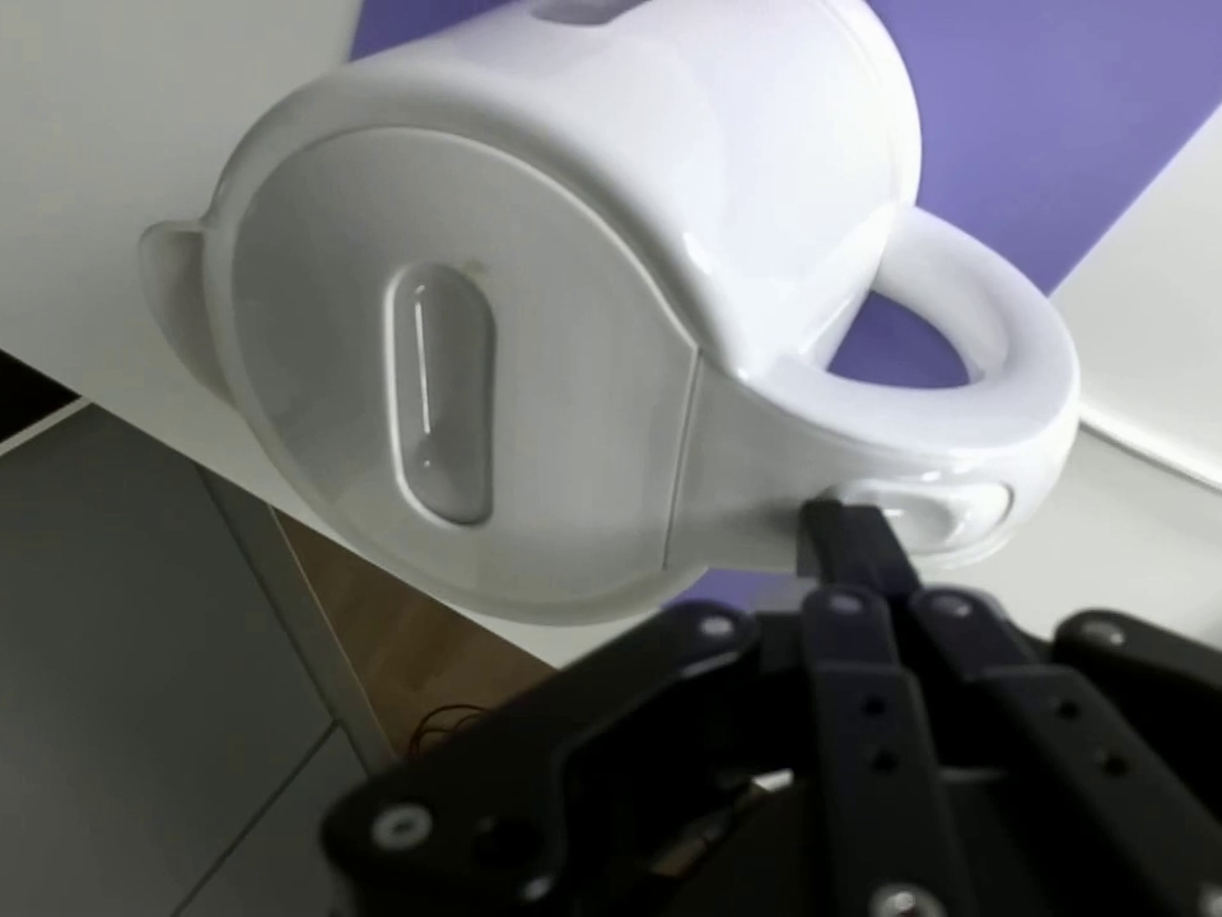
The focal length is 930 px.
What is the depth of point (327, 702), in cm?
193.0
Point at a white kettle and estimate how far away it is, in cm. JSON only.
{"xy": [535, 256], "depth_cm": 15.9}
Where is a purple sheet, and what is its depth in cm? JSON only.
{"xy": [1111, 71], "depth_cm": 27.4}
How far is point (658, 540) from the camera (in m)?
0.19
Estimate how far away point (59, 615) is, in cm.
138.4
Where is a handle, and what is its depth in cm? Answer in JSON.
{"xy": [947, 278], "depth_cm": 25.5}
